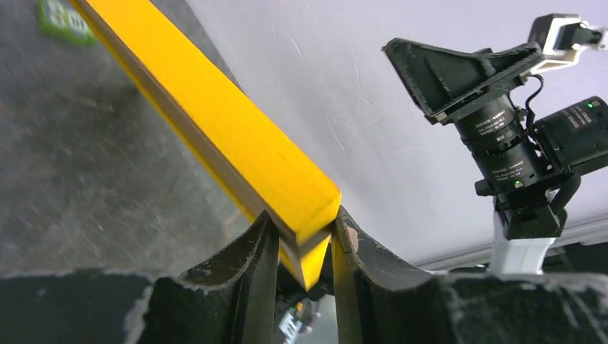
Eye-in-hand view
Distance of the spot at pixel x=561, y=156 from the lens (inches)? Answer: 11.8 in.
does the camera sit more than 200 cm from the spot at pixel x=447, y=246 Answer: No.
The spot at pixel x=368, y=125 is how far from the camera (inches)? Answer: 29.0 in.
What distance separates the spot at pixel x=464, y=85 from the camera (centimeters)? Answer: 28.2 cm.
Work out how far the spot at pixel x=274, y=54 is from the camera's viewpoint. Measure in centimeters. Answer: 74.7 cm.
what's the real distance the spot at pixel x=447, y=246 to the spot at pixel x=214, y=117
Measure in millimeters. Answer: 807 mm.
